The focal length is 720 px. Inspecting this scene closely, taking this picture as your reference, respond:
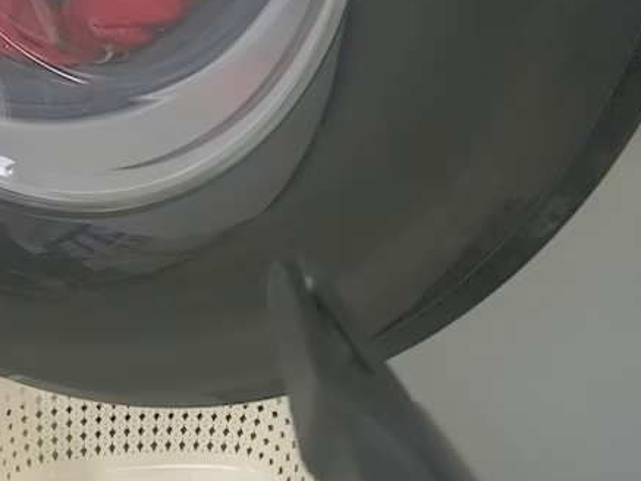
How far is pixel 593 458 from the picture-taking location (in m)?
0.793

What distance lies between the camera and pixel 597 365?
90.5 cm

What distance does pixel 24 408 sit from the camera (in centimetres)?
54.9

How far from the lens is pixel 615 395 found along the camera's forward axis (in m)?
0.876

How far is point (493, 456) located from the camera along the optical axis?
75.3 centimetres

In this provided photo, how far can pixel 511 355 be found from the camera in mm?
884

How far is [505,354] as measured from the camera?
0.885 metres
